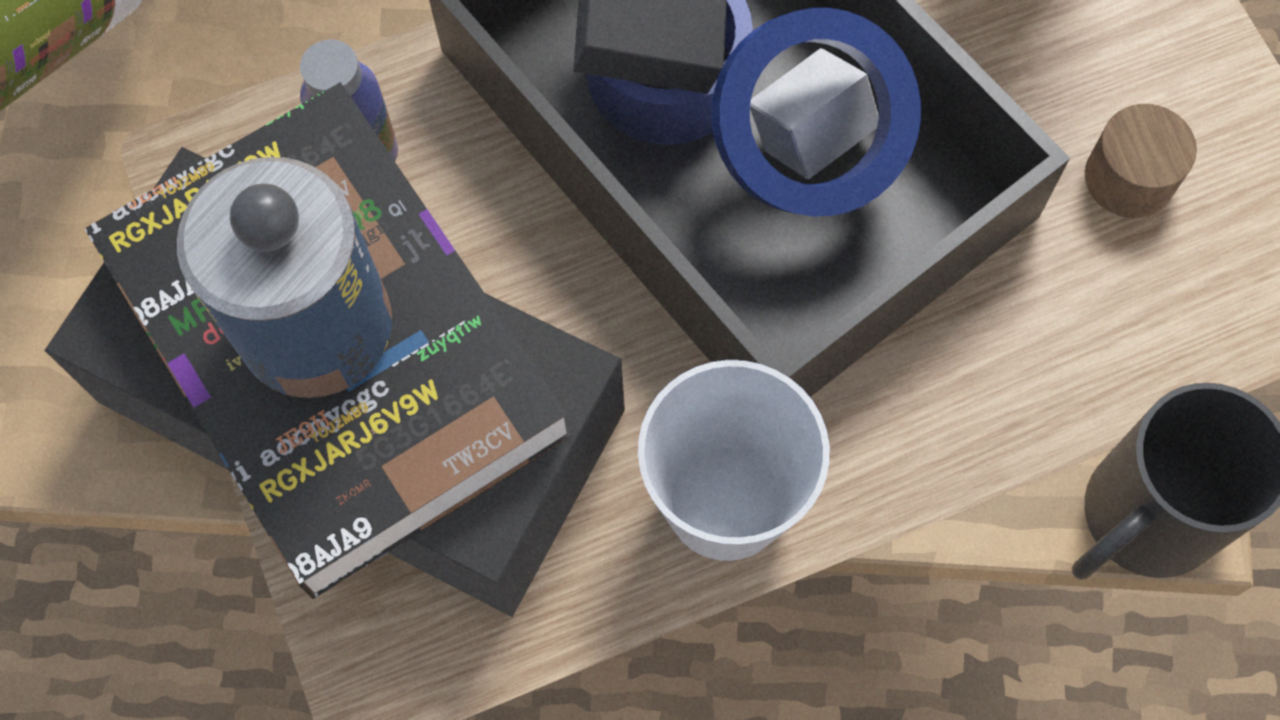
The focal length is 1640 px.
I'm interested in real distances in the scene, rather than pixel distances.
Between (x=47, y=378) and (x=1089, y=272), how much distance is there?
581 millimetres

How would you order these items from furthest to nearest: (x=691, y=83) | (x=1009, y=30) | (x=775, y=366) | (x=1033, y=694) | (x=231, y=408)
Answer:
1. (x=1033, y=694)
2. (x=1009, y=30)
3. (x=691, y=83)
4. (x=775, y=366)
5. (x=231, y=408)

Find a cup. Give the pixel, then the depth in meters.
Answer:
(733, 457), 0.879 meters

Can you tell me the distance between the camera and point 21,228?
0.935 metres

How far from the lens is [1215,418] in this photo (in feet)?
2.688

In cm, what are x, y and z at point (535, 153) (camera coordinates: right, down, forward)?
(-6.0, -11.8, 93.5)

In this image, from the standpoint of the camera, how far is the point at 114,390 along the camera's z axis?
82.3cm

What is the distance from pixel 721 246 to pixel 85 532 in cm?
83.6

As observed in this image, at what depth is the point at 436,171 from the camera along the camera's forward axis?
94.3cm

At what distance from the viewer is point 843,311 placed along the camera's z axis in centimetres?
90.8

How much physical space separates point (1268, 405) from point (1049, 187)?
760 millimetres

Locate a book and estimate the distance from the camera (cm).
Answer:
(371, 433), 76.5 cm

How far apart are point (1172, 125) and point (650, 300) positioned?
0.994ft

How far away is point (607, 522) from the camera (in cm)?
87.2

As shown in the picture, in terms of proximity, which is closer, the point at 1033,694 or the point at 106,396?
the point at 106,396

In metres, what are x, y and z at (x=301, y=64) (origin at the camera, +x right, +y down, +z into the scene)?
(-0.177, -0.154, 0.856)

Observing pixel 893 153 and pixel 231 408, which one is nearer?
pixel 231 408

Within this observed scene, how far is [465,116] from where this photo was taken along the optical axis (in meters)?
0.955

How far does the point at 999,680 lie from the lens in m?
1.451
